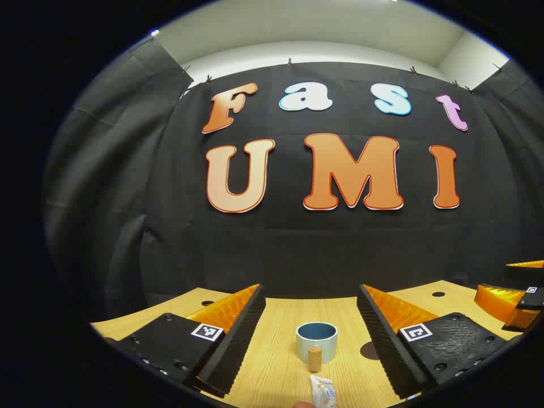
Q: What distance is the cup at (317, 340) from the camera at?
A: about 230 mm
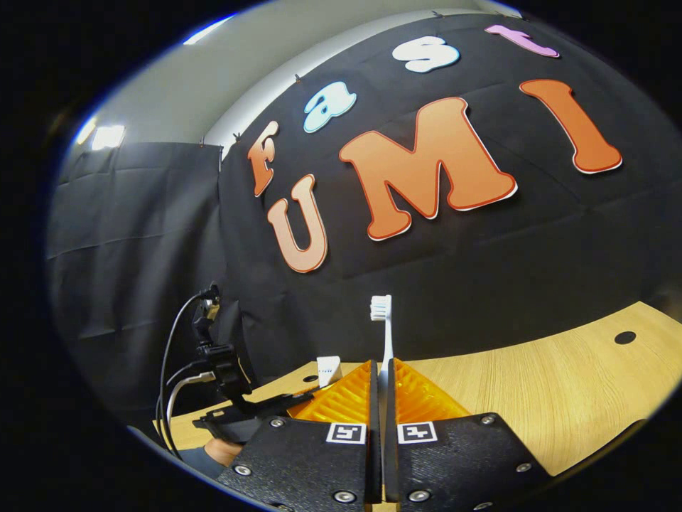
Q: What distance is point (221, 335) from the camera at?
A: about 826 mm
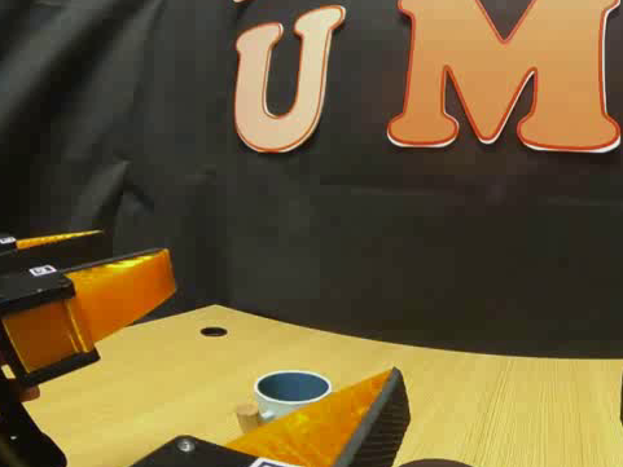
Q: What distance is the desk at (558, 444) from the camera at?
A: about 304 mm
